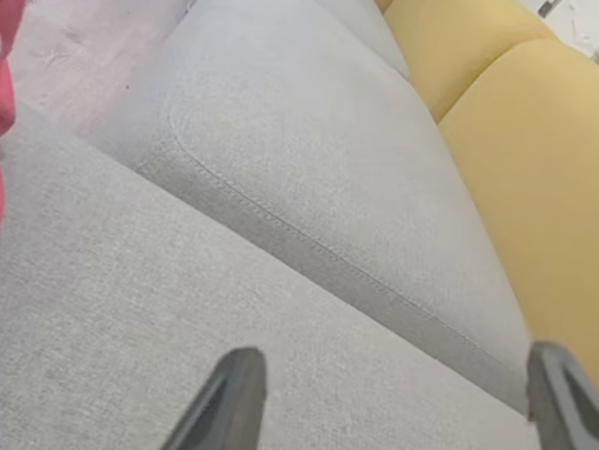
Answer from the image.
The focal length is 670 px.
The depth at point (x=403, y=118) is 120.4 cm.
The depth at point (x=410, y=43) is 224.1 cm.
The depth at point (x=251, y=73) is 85.7 cm.
